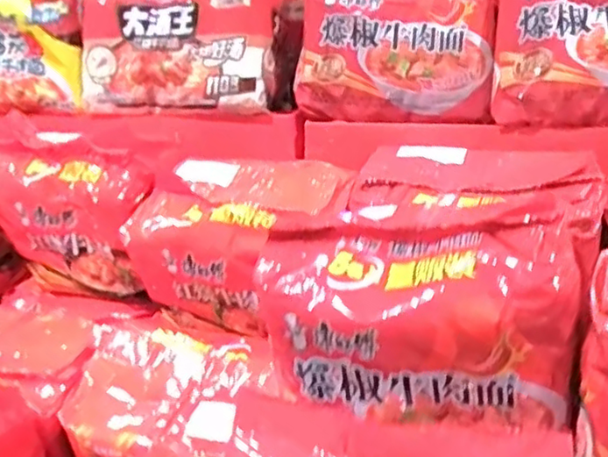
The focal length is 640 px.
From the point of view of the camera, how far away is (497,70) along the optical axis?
0.583 metres

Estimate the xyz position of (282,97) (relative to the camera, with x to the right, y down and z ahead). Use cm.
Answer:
(-2.4, -14.9, 73.2)

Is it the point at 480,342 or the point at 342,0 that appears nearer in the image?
the point at 480,342

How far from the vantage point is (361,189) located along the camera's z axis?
558mm

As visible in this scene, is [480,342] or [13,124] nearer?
[480,342]

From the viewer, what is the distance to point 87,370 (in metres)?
0.560

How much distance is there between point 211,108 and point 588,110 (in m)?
0.366

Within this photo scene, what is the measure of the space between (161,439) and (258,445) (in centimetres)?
14.1

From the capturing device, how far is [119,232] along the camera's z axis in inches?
23.38

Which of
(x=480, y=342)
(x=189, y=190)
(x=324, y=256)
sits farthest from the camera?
(x=189, y=190)

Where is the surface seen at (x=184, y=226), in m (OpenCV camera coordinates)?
(-0.102, -0.002, 0.555)

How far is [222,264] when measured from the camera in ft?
1.774

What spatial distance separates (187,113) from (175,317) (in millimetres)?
212

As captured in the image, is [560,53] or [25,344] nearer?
[560,53]

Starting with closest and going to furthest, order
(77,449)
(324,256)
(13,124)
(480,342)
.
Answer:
1. (480,342)
2. (324,256)
3. (77,449)
4. (13,124)

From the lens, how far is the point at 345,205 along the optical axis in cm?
54.3

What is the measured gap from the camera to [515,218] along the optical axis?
0.378 metres

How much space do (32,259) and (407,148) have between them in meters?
0.410

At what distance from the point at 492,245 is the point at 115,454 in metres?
0.329

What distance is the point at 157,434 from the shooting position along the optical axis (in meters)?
0.506

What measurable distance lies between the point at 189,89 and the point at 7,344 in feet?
0.996

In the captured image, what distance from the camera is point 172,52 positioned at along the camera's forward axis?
2.167 ft

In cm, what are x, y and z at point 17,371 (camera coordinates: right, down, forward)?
(-24.4, 12.2, 56.4)
